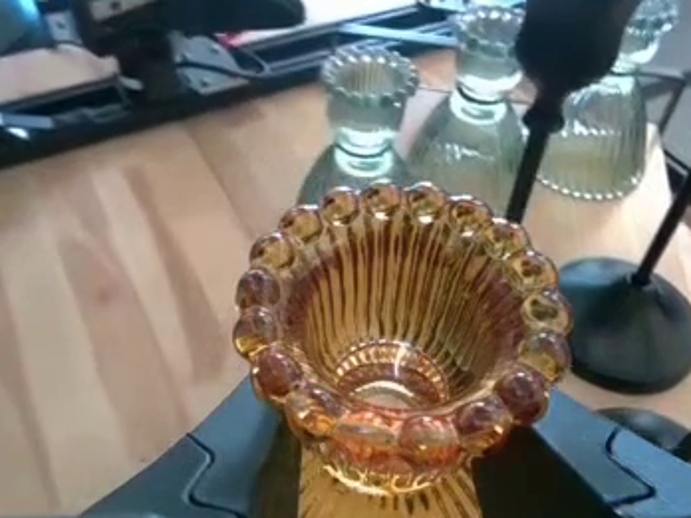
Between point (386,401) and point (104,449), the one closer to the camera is point (386,401).
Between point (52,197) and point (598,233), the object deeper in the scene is point (52,197).
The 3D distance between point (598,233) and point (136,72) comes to 0.44 meters.
